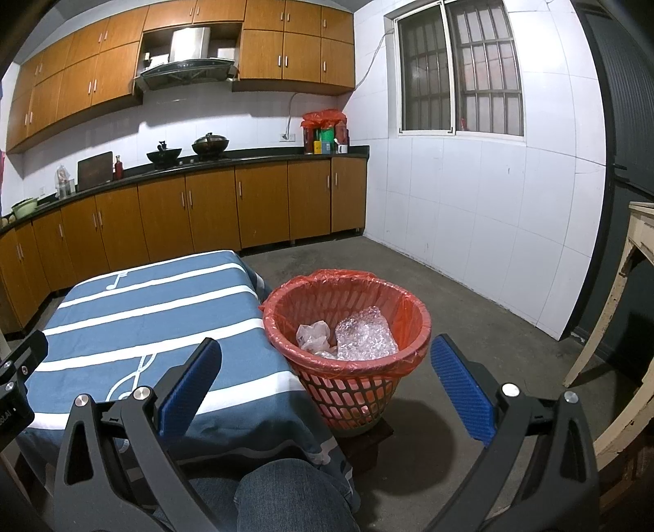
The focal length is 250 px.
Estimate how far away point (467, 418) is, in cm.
7.0
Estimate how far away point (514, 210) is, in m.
1.091
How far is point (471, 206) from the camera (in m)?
1.359
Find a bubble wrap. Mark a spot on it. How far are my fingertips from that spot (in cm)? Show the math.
Where the fingertips would meet: at (328, 336), depth ≈ 12.9 cm
Bubble wrap: at (364, 337), depth ≈ 44.5 cm
Forward = object depth - fingertip depth = 44.5 - 12.9 = 31.6 cm
Right of the fingertips ≈ 6.9 cm
Down from the fingertips ≈ 9.1 cm
Straight-line distance = sqrt(forward^2 + right^2 + down^2) = sqrt(31.6^2 + 6.9^2 + 9.1^2) = 33.6 cm
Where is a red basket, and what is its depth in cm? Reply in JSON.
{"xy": [350, 394], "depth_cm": 35.2}
